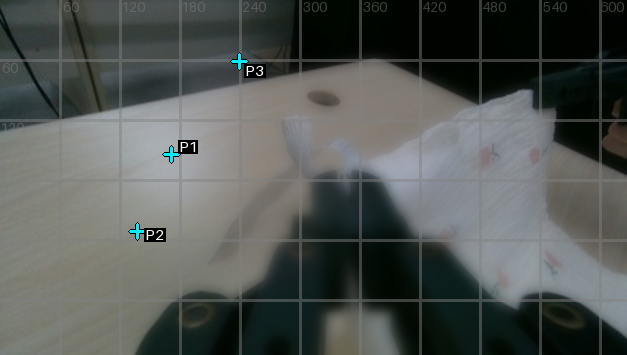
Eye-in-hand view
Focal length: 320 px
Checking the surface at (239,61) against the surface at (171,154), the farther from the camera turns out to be the surface at (239,61).
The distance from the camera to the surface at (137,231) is 9.5 inches.
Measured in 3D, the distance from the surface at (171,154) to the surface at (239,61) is 77.6 inches.
